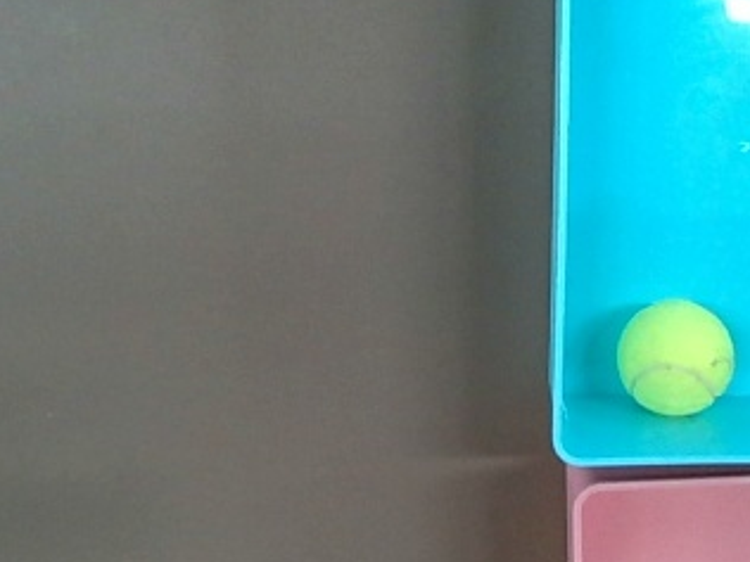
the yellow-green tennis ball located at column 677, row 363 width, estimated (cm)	6.4
